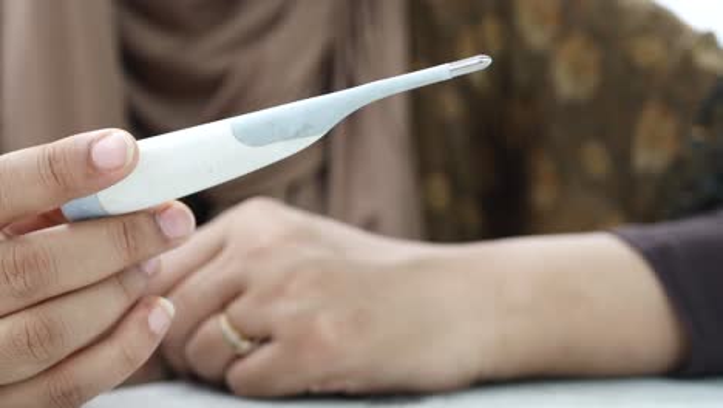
The thermometer tip at [470, 65] — how long is it in centimetres?
1.2 cm

distance from camera to the thermometer tip at [470, 65]?
a: 35.0 cm
b: 12.2 cm
c: 59.3 cm
d: 20.6 cm
a

What's the grasp width for the thermometer tip at [470, 65] in centimetres?
0.4 cm

